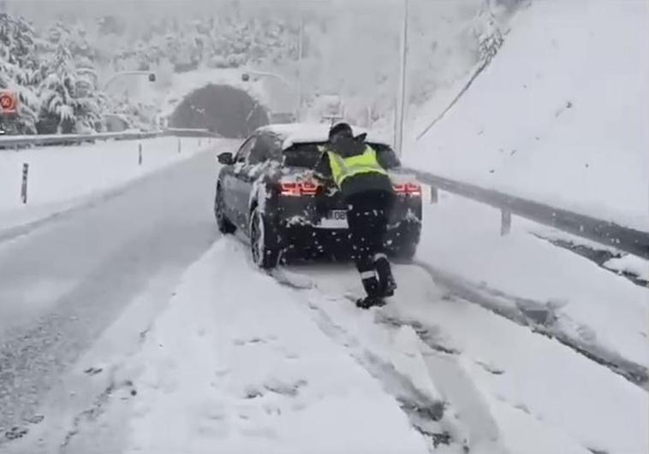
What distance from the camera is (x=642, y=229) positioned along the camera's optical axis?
8.07 metres

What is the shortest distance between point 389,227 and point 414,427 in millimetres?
4912

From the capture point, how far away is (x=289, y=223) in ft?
30.6

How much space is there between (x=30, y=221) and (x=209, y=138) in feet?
176

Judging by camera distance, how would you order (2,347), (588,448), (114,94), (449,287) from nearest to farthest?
1. (588,448)
2. (2,347)
3. (449,287)
4. (114,94)

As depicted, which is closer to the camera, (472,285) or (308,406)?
(308,406)

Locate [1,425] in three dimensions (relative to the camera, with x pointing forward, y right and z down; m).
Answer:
(4.93, -1.94, 1.20)

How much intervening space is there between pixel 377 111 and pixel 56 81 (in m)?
25.4

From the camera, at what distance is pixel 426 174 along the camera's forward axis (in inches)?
627

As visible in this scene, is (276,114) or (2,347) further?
(276,114)

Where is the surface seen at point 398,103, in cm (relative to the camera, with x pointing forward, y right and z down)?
(2662, 241, -401)

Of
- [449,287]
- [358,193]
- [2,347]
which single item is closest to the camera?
[2,347]

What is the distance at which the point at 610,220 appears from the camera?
888 cm

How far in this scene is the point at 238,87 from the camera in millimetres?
79375

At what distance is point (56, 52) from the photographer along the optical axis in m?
46.3

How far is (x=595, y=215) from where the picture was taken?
947cm

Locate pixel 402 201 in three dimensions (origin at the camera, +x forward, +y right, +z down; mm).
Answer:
(9734, 931, -305)

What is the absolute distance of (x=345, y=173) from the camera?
25.8 ft

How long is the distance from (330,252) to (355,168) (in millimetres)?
1881

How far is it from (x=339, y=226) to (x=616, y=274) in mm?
3433

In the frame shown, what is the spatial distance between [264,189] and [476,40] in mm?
43269

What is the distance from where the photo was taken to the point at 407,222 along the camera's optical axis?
9.81 meters

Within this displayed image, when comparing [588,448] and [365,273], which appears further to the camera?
[365,273]
